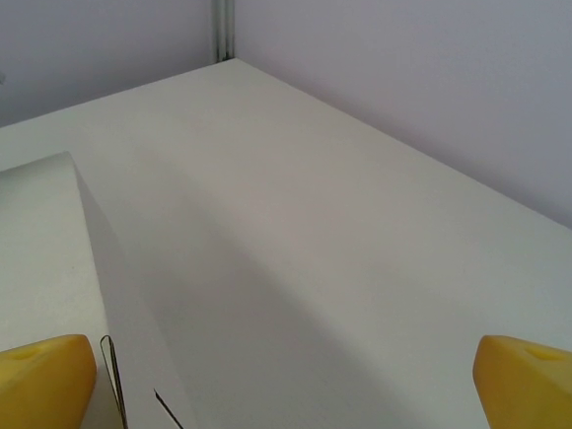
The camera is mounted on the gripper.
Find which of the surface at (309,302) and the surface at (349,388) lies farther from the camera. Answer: surface at (309,302)
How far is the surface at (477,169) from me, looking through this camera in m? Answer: 0.577
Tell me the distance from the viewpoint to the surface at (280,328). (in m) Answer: 0.356
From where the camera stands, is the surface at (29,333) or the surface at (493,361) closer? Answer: surface at (493,361)
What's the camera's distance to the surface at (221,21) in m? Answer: 0.796
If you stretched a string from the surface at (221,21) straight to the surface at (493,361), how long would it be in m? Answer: 0.854
